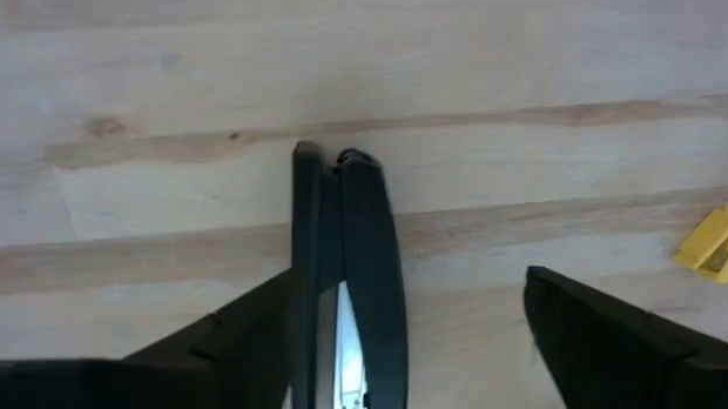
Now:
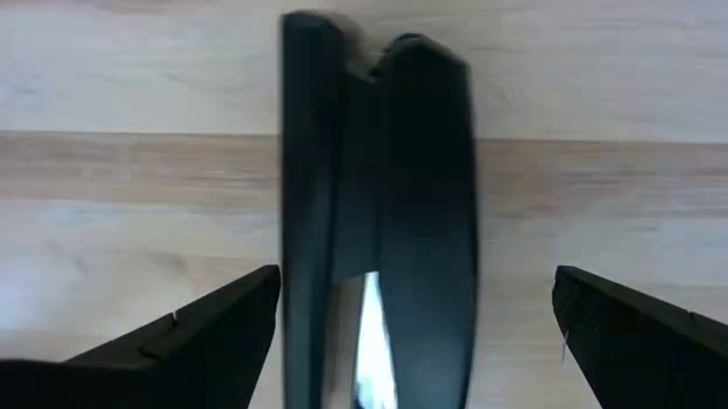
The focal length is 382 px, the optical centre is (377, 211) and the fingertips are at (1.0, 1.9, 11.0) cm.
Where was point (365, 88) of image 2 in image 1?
[334, 183]
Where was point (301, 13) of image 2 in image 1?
[301, 143]
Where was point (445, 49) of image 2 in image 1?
[370, 159]
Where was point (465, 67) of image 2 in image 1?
[381, 168]
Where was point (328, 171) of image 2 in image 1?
[316, 224]
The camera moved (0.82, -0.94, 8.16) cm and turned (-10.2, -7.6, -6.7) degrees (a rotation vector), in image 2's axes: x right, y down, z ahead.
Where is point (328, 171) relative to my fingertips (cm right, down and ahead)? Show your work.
In image 1: (316, 224)
Lens distortion: small
Without the rotation = (316, 224) rotated by (10.2, 7.6, 6.7) degrees = (370, 152)
Disparity in x = 370 − 328 = 42 px
Pixels from centre = 370 − 377 = -7 px
Depth = (focal length × move right − pixels from centre × move ahead) ÷ disparity = (382 × 0.82 − (-7) × 8.16) ÷ 42 = (313.24 − (-57.12)) ÷ 42 = 370.36 ÷ 42 = 8.8 cm
Right of the camera = (x − centre x) × depth ÷ focal length = (328 − 377) × 8.8 ÷ 382 = -1.1 cm
Down from the camera = (y − centre y) × depth ÷ focal length = (171 − 211) × 8.8 ÷ 382 = -0.9 cm
From the fingertips = (right, down, depth) − fingertips = (-1.1, -0.9, 8.8) − (1.0, 1.9, 11.0) = (-2.1, -2.8, -2.2) cm
Would the fingertips close on that exact spot? no
